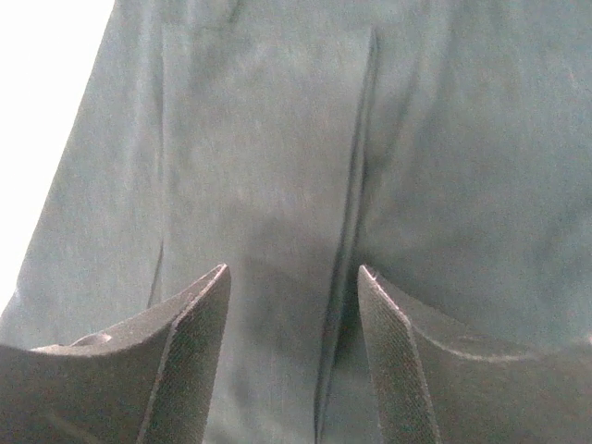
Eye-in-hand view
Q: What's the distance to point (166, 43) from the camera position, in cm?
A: About 19.2 centimeters
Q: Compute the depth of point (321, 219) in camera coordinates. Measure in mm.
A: About 166 millimeters
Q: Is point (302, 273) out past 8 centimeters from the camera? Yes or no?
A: Yes
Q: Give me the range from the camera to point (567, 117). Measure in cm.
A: About 13.1 centimeters
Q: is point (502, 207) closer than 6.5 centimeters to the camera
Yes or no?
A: No
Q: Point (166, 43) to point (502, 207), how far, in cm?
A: About 18.2 centimeters
